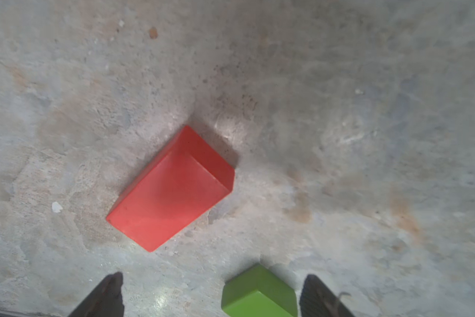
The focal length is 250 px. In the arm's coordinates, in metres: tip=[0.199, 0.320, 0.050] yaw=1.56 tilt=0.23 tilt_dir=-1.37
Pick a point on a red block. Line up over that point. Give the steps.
Red block: pixel (184, 181)
Where the gripper would land: (228, 213)
Offset right in the picture ~ -0.016 m
Offset up in the picture ~ 0.028 m
Picture right, in the arm's axes = (cos(yaw), sin(yaw)) = (cos(1.56), sin(1.56)) = (0.011, 1.000)
Picture up, in the arm's axes = (-sin(yaw), cos(yaw)) = (-1.000, 0.011)
Move = offset right * picture right + offset up * picture up = -0.016 * (0.011, 1.000) + 0.028 * (-1.000, 0.011) = (-0.028, -0.016) m
Goal = tip + move = (0.199, 0.320) + (-0.028, -0.016) = (0.171, 0.304) m
Distance to move = sqrt((-0.028)**2 + (-0.016)**2) = 0.032 m
Lined up already (within 0.02 m)? 0.032 >= 0.02, so no
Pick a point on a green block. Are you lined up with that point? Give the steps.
Green block: pixel (258, 301)
Where the gripper would land: (228, 213)
Offset right in the picture ~ 0.019 m
Offset up in the picture ~ -0.041 m
Picture right, in the arm's axes = (cos(yaw), sin(yaw)) = (cos(1.56), sin(1.56)) = (0.011, 1.000)
Picture up, in the arm's axes = (-sin(yaw), cos(yaw)) = (-1.000, 0.011)
Move = offset right * picture right + offset up * picture up = 0.019 * (0.011, 1.000) + (-0.041) * (-1.000, 0.011) = (0.041, 0.019) m
Goal = tip + move = (0.199, 0.320) + (0.041, 0.019) = (0.240, 0.339) m
Distance to move = sqrt(0.041**2 + 0.019**2) = 0.045 m
Lined up (within 0.02 m)? 0.045 >= 0.02, so no
